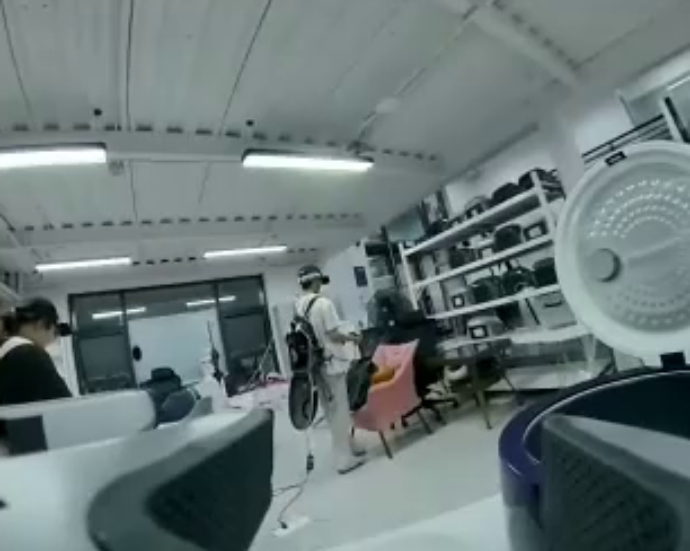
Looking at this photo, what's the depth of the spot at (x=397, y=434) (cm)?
294.8 cm

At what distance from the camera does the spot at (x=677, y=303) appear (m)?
0.284 m

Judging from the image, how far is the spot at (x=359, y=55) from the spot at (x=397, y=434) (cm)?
311.8 cm

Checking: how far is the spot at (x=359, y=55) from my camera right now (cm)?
208.7 cm

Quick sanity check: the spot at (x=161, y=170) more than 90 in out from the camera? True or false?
true

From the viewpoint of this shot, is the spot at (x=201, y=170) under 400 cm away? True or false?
true

